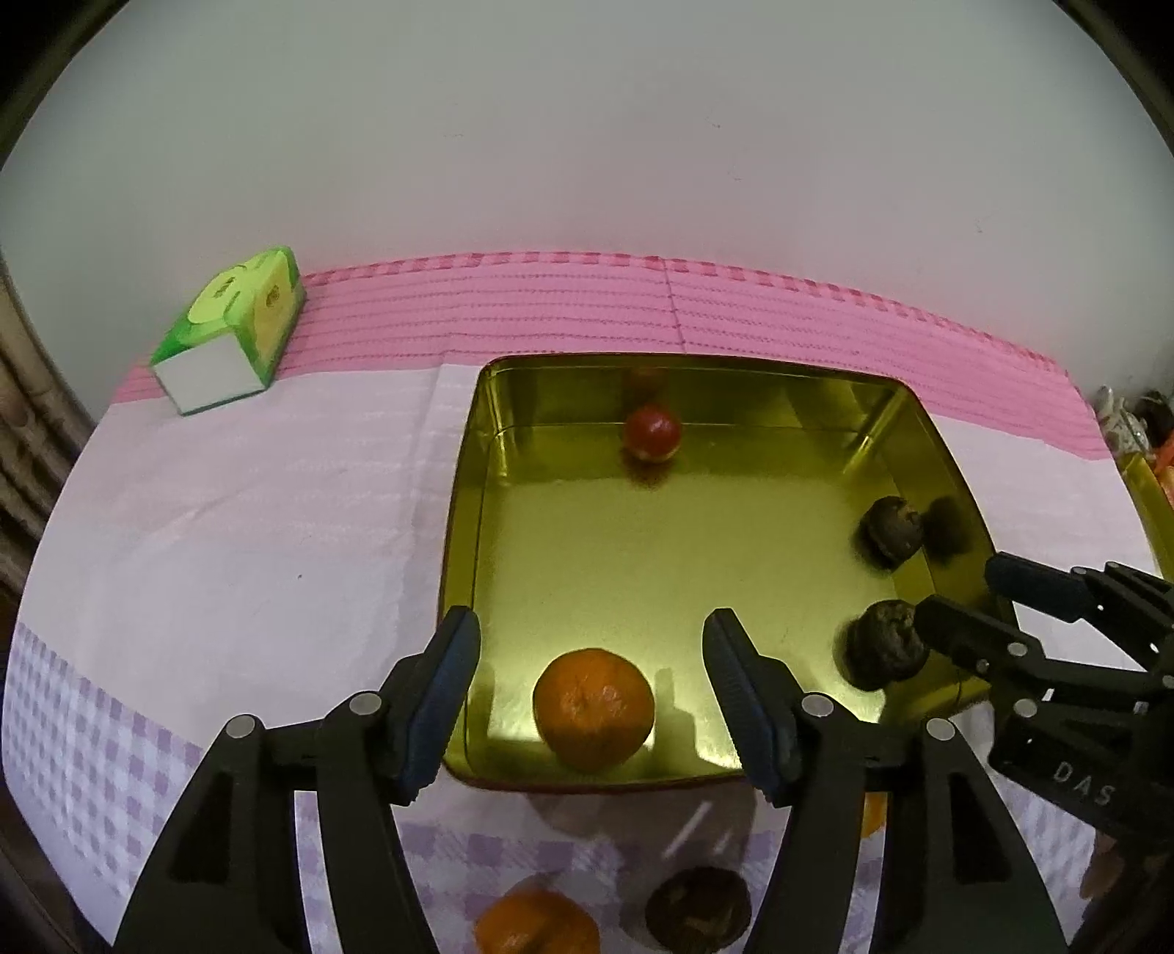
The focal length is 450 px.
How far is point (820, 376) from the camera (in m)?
0.210
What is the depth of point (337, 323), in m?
0.303
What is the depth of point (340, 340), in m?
0.288
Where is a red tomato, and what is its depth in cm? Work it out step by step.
Position in the image: (650, 428)
Edges: (626, 419), (677, 449)
Size in the image = sqrt((677 - 626)^2 + (449 - 419)^2) = 59 px
True size: about 2.8 cm
Distance from the camera = focal length * true size / size in the image = 450 * 2.8 / 59 = 21.4 cm
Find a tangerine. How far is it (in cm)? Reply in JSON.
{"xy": [593, 700], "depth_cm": 13.1}
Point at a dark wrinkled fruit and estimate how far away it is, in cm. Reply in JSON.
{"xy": [886, 650], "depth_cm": 15.2}
